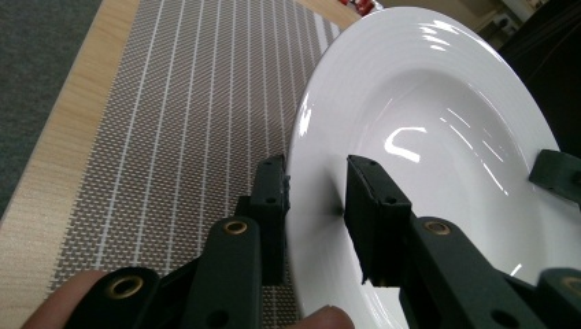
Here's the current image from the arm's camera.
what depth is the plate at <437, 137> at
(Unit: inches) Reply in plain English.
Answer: Looks like 7.2 in.
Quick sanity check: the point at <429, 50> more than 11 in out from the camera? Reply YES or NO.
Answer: NO
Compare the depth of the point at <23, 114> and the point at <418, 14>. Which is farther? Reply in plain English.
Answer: The farther one is the point at <23, 114>.
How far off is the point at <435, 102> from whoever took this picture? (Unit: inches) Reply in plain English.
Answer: I'd say 7.0 in.
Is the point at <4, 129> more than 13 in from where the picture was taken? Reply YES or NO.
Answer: YES
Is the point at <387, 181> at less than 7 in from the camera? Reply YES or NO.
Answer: YES
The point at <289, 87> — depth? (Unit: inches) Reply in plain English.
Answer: I'd estimate 9.0 in.
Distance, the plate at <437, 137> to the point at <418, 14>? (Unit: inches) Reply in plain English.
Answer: That's roughly 2.8 in.
